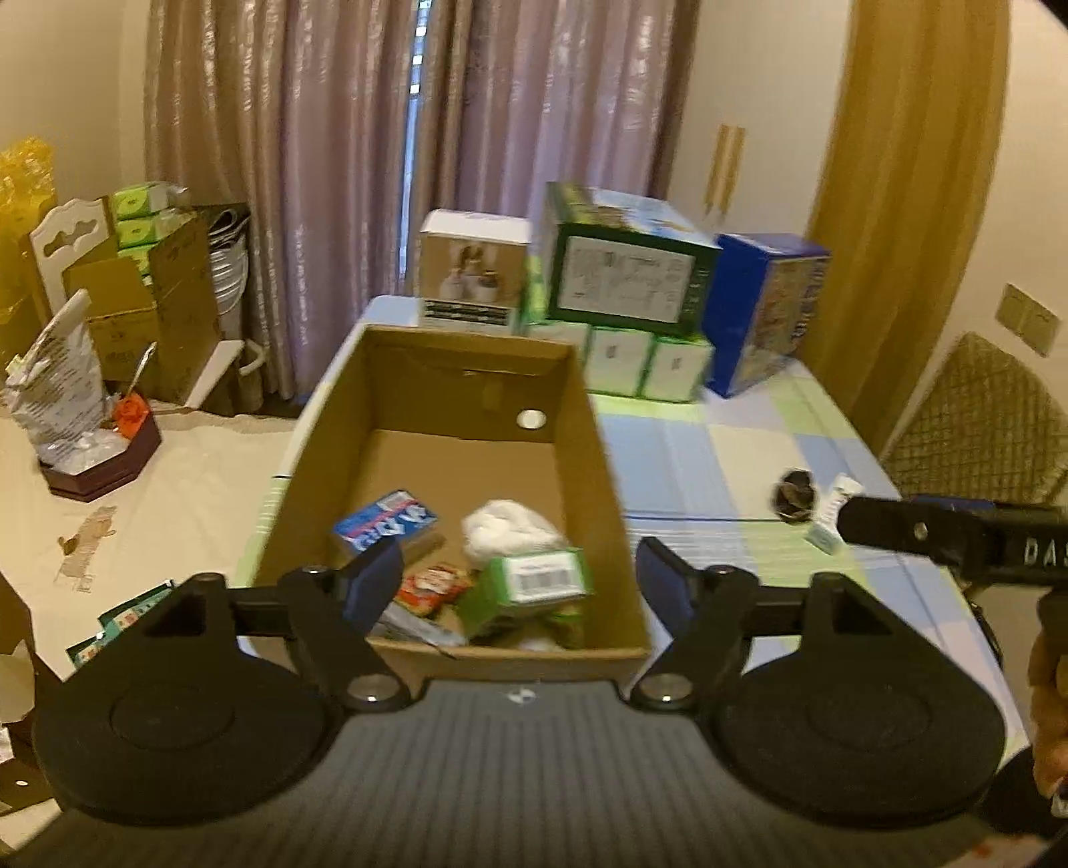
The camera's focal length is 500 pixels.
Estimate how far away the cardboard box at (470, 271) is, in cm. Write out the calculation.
Physical size ≈ 13.4 cm
Edges: (418, 267), (524, 277)
Size in pixels = √((524 - 418)² + (277 - 267)²) = 106 px
Distance from the camera = focal length × physical size / size in pixels = 500 × 13.4 / 106 = 63.2 cm
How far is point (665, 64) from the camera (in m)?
1.201
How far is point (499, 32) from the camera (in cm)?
114.9
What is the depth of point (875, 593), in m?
0.424
